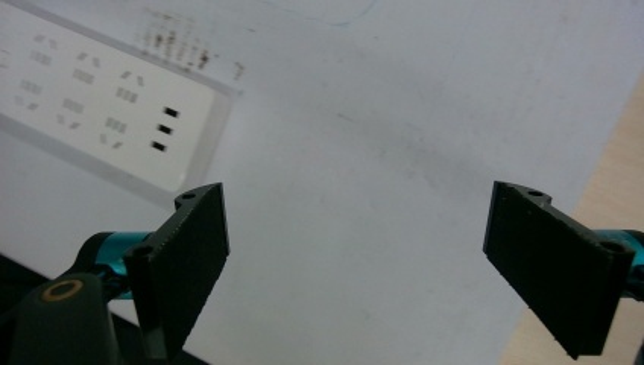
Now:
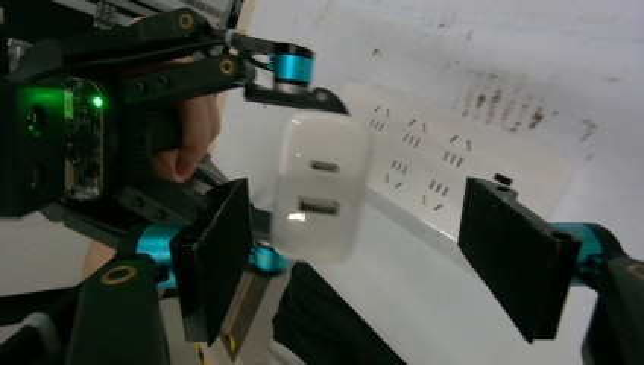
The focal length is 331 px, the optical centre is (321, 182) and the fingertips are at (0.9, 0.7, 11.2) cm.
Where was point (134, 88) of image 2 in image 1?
out of view
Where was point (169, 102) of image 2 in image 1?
out of view
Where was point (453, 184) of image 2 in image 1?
[130, 121]
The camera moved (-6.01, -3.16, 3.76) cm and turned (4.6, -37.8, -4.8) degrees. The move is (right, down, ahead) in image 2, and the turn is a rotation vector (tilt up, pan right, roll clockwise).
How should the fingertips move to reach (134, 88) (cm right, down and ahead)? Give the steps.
Same point in image 1: out of view, so can't triangulate
Depth: about 13.1 cm
Right of the camera = (x - centre x) * depth / focal length = (134 - 321) * 13.1 / 331 = -7.4 cm
Down from the camera = (y - centre y) * depth / focal length = (88 - 182) * 13.1 / 331 = -3.7 cm
From the fingertips = (right, down, depth) - fingertips = (-7.4, -3.7, 13.1) - (0.9, 0.7, 11.2) = (-8.3, -4.4, 1.9) cm
Between the fingers? no
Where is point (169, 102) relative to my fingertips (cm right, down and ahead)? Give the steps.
Same point in image 1: out of view, so can't triangulate
Depth: about 13.7 cm
Right of the camera = (x - centre x) * depth / focal length = (169 - 321) * 13.7 / 331 = -6.3 cm
Down from the camera = (y - centre y) * depth / focal length = (102 - 182) * 13.7 / 331 = -3.3 cm
From the fingertips = (right, down, depth) - fingertips = (-6.3, -3.3, 13.7) - (0.9, 0.7, 11.2) = (-7.2, -4.0, 2.5) cm
Between the fingers? no
